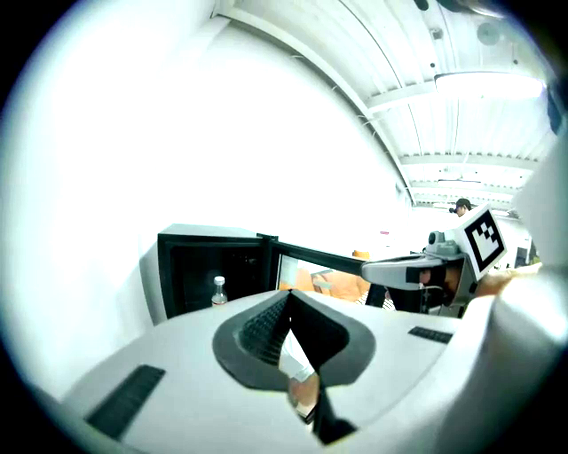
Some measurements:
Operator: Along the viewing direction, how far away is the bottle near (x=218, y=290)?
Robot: 464 mm.
